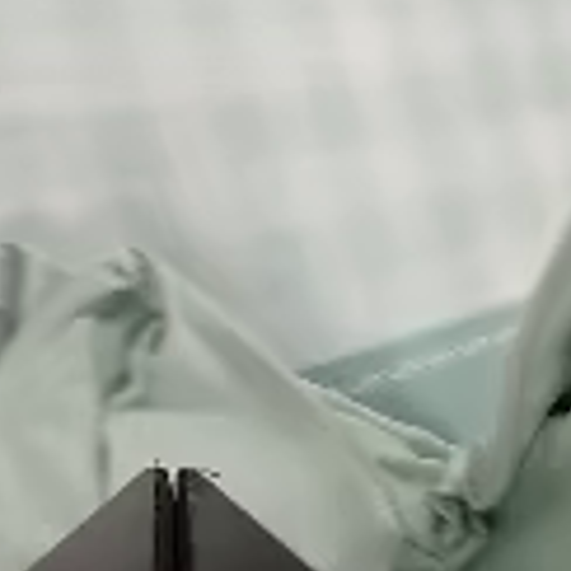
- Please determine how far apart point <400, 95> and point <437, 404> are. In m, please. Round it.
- 0.19 m
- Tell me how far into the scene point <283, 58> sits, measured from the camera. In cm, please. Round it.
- Approximately 66 cm.
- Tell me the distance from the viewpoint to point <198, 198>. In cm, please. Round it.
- Around 60 cm.
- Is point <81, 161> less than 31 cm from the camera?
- no
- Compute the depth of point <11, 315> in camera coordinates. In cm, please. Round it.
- Close to 51 cm.
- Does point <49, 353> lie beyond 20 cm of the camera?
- yes
